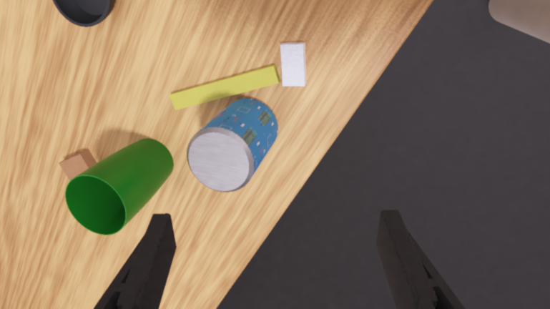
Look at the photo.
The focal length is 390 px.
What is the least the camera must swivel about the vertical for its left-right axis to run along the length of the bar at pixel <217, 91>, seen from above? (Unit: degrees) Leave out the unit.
18
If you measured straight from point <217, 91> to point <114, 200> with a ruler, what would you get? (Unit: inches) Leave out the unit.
8
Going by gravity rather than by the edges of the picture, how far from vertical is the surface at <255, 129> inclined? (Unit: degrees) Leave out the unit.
0
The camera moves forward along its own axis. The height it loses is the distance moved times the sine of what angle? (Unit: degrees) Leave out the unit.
61
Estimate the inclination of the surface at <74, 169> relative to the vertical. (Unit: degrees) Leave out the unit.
90
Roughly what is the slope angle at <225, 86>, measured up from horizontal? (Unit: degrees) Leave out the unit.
0
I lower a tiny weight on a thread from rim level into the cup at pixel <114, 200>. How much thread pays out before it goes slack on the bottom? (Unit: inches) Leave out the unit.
5
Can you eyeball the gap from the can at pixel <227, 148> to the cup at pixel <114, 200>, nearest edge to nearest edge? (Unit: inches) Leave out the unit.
3
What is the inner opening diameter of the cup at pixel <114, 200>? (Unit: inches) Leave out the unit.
3
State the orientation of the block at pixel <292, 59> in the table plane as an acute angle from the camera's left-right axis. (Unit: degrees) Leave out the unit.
86
